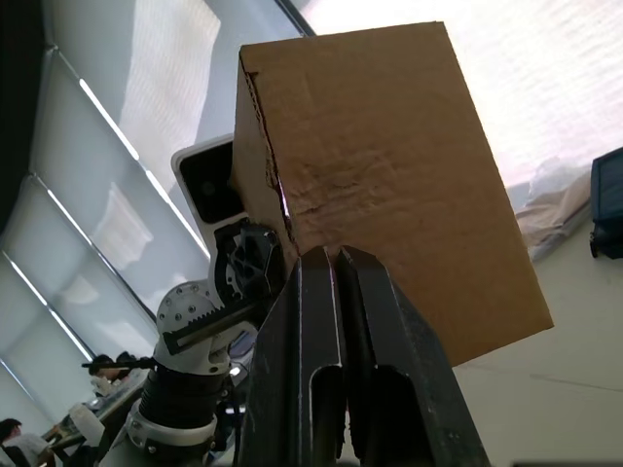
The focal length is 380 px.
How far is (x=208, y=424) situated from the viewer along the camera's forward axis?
0.276 m

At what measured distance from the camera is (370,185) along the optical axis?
0.372 feet

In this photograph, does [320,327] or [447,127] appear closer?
[320,327]

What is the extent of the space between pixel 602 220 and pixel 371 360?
478 millimetres

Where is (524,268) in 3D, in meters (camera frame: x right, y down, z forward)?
(0.066, 0.012, 0.116)

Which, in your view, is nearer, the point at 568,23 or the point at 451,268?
the point at 451,268

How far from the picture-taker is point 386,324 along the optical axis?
66 mm

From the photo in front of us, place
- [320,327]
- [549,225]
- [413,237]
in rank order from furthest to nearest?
[549,225] → [413,237] → [320,327]

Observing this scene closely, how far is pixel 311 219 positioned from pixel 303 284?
0.037m

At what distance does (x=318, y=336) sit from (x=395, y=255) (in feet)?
0.176

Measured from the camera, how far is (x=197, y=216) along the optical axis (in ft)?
0.679

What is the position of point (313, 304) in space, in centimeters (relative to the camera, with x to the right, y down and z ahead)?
(0.1, 1.4, 7.0)

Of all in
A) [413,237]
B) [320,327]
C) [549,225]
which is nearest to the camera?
[320,327]

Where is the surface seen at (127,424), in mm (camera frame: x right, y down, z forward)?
(-132, 140, 268)

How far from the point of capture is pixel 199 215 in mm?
207

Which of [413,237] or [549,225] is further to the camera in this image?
[549,225]

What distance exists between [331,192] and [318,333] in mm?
55

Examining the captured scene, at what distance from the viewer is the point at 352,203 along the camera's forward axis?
0.366 ft

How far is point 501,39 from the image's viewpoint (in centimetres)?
69.1

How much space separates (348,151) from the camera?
0.113 meters

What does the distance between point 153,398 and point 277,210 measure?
0.706 ft

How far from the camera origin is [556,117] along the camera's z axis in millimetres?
694

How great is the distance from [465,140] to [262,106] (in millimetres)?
65
